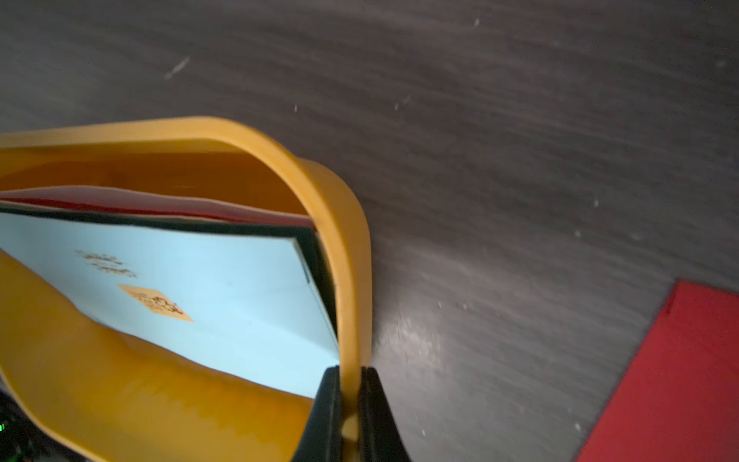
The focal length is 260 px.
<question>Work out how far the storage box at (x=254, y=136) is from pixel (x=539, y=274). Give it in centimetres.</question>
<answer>13.5 cm</answer>
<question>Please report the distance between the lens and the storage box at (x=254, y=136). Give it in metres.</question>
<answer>0.067 m</answer>
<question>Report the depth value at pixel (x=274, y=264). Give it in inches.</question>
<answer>3.4 in</answer>
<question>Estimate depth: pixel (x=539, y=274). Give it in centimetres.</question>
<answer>12.5 cm</answer>
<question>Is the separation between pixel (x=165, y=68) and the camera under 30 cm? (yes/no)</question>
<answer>yes</answer>
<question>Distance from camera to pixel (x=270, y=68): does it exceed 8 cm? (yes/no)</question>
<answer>yes</answer>
